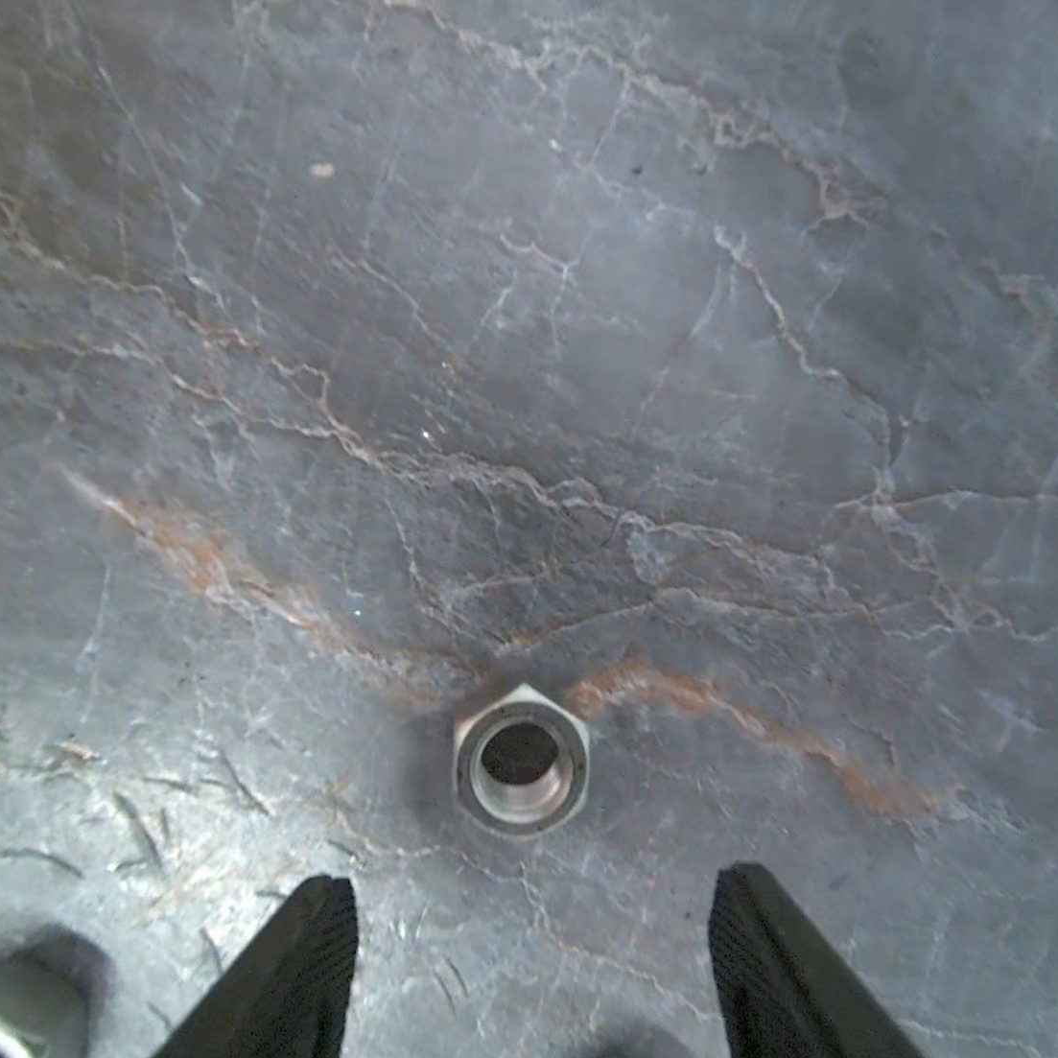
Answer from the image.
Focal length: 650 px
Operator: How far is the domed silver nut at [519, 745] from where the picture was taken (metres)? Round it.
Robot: 0.12 m
